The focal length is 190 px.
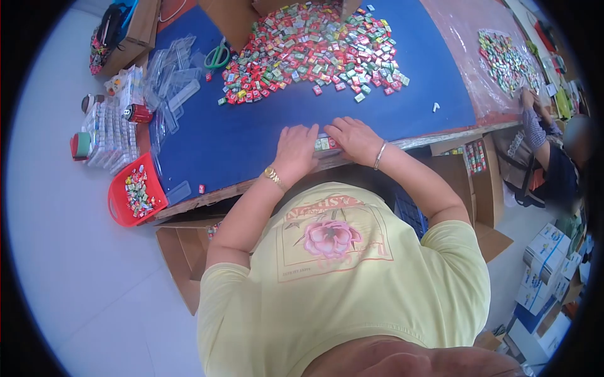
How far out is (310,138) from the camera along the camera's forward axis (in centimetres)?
38.8

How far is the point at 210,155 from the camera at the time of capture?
51.9cm

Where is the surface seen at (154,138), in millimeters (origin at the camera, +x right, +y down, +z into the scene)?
(-539, -192, 529)

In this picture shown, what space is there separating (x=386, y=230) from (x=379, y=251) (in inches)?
1.50

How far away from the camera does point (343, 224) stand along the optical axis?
0.850 feet

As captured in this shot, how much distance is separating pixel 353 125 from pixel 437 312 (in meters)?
0.358

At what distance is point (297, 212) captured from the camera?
0.357m

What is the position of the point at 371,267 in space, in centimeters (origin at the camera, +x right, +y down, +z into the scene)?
(7.8, 8.7, 20.1)

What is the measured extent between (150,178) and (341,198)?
0.679 m

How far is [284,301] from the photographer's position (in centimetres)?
18.5

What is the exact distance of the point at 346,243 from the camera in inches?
9.29

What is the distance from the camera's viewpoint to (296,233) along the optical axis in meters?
0.268

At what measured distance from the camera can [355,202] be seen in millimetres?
344

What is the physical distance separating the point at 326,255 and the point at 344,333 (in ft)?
0.340

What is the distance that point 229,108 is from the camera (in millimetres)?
491

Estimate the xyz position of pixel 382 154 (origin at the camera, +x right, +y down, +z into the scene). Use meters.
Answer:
(0.147, -0.068, 0.333)

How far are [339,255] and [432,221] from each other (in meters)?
0.255
